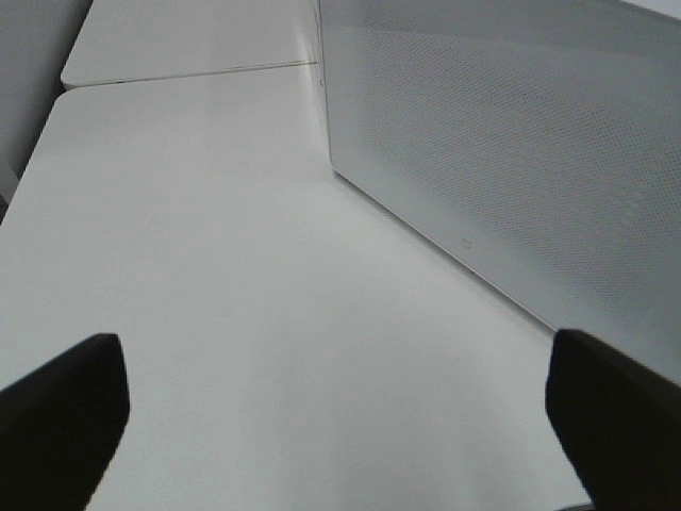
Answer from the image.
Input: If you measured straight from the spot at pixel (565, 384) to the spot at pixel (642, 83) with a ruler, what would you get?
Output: 18.4 cm.
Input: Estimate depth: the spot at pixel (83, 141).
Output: 58.5 cm.
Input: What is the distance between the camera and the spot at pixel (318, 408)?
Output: 36.4 cm.
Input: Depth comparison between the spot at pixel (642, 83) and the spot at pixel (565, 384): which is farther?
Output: The spot at pixel (642, 83).
